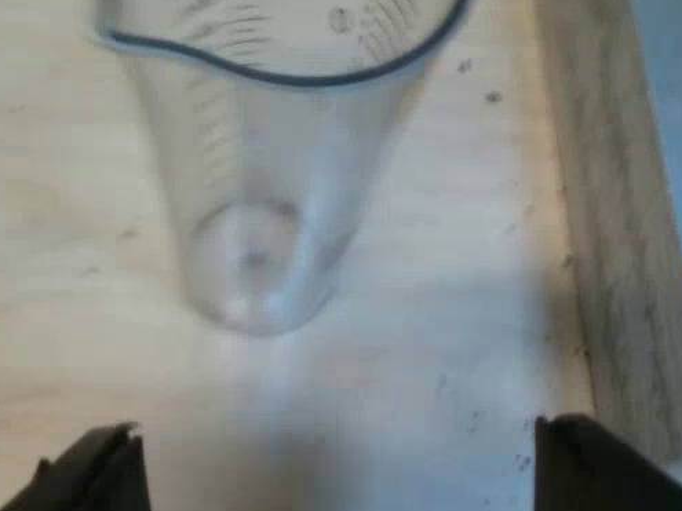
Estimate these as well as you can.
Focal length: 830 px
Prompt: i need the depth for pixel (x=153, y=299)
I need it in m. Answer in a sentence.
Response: The distance between the lens and pixel (x=153, y=299) is 0.211 m.

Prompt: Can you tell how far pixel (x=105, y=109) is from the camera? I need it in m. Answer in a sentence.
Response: The depth of pixel (x=105, y=109) is 0.230 m.

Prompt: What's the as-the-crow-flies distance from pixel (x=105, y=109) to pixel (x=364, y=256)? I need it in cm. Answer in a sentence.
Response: Measured point to point, pixel (x=105, y=109) and pixel (x=364, y=256) are 8.1 cm apart.

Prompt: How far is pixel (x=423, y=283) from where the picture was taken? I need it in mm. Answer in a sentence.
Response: The estimated depth of pixel (x=423, y=283) from the camera is 224 mm.

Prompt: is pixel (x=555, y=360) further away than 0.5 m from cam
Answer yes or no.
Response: No

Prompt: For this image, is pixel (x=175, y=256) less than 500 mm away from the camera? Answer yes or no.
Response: Yes

